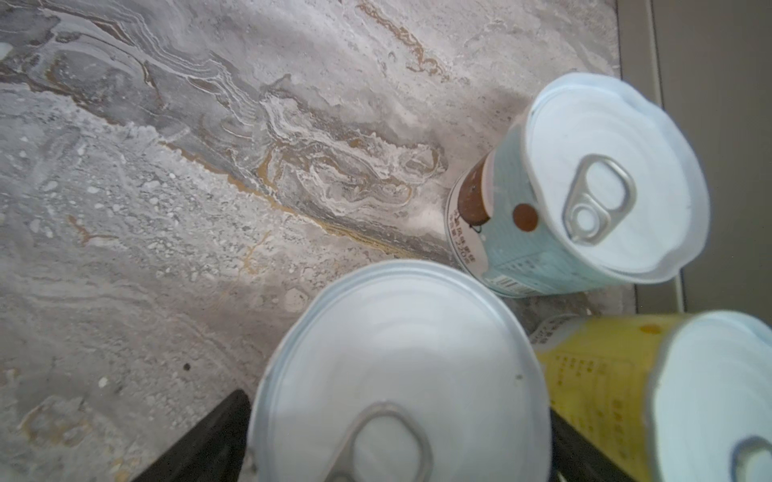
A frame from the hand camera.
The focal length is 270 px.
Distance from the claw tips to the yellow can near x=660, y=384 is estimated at 8.8 centimetres.
